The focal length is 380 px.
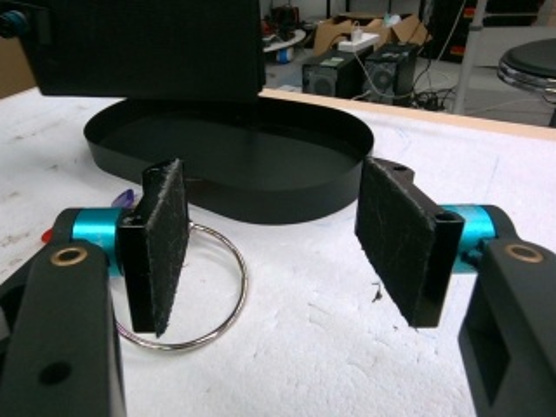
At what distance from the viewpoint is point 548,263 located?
0.072 metres

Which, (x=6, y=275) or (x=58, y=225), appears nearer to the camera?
(x=58, y=225)

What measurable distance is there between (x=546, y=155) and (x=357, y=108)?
0.199 metres

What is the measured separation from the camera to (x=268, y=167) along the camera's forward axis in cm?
33.9

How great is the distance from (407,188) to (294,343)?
12.9 centimetres

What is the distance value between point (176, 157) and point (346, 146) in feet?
0.536

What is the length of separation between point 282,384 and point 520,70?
0.979 metres

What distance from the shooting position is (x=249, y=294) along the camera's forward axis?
222 mm

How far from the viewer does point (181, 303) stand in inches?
8.56

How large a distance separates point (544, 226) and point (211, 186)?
223 millimetres

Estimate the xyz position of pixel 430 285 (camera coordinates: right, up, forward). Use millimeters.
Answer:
(31, -16, 82)

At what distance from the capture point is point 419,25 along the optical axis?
2479 mm

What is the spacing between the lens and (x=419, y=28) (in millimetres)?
2475

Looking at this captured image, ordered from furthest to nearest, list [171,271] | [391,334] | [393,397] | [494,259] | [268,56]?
1. [268,56]
2. [391,334]
3. [393,397]
4. [171,271]
5. [494,259]

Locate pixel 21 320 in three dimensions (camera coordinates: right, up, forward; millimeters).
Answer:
(-39, -17, 54)

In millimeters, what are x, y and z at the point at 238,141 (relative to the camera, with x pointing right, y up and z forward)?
(-41, 68, 384)

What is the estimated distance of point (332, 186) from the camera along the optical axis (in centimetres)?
26.5

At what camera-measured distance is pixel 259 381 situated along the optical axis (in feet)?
0.584

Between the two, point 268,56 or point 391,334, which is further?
point 268,56

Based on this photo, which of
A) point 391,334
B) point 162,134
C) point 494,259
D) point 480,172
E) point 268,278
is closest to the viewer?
point 494,259

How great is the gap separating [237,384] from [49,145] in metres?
0.372

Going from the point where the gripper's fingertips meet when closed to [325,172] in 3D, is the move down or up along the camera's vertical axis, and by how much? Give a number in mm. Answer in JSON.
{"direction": "up", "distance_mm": 37}

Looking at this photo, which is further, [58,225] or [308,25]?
[308,25]

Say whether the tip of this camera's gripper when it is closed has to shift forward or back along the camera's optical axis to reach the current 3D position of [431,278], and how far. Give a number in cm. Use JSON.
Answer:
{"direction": "back", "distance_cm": 3.2}

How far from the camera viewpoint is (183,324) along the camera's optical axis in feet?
0.673

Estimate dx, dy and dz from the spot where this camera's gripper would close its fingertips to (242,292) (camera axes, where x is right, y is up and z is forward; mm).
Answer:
(-19, -43, 106)

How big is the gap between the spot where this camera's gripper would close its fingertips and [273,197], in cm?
14.6
